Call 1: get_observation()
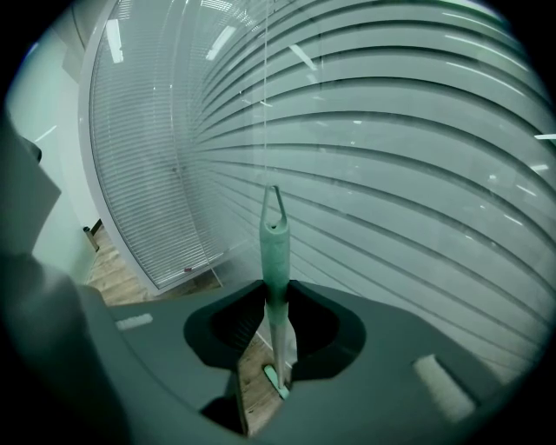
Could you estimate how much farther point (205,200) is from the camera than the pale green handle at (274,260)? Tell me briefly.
by 288 millimeters

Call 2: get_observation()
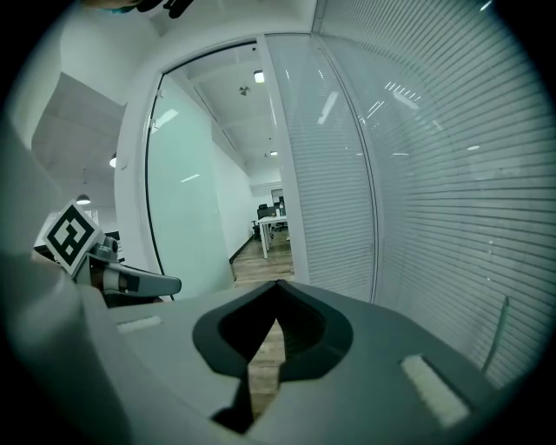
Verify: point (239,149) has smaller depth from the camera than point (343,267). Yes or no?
No.

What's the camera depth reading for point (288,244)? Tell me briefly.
3293 millimeters from the camera.

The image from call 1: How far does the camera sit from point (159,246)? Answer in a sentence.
I'd say 580 millimeters.

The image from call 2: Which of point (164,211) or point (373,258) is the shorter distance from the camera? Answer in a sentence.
Point (373,258) is the nearer one.

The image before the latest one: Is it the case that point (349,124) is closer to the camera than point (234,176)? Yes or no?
Yes.

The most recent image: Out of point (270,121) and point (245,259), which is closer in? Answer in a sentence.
The closer one is point (245,259).

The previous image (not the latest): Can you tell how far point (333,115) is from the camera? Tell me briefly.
Maybe 71 millimeters.

